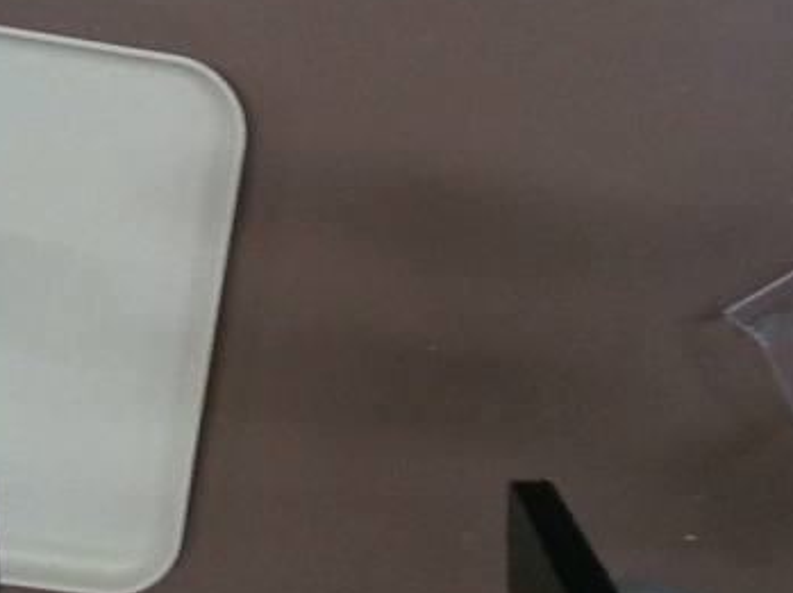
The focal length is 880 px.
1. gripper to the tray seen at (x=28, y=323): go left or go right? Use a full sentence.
From the hand's current position, the tray seen at (x=28, y=323) is to the left.
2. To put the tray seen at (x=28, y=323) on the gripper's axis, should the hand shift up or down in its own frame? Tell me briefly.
Move the gripper down.
